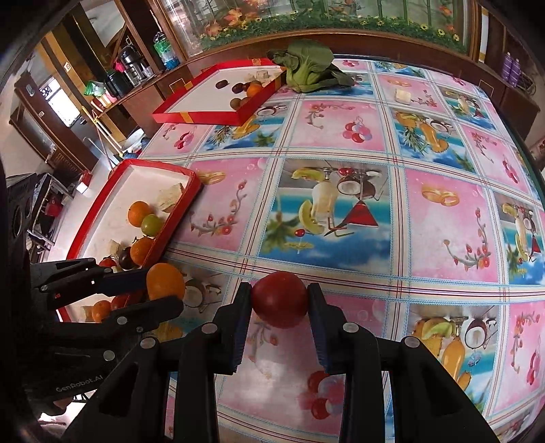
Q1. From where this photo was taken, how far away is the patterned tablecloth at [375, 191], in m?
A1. 0.202

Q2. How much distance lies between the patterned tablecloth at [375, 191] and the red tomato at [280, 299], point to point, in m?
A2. 0.161

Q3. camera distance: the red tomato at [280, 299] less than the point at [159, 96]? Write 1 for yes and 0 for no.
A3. 1

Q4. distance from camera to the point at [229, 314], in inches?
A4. 3.5

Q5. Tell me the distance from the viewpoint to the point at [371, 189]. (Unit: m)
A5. 0.203

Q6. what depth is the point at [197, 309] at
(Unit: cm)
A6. 18.7

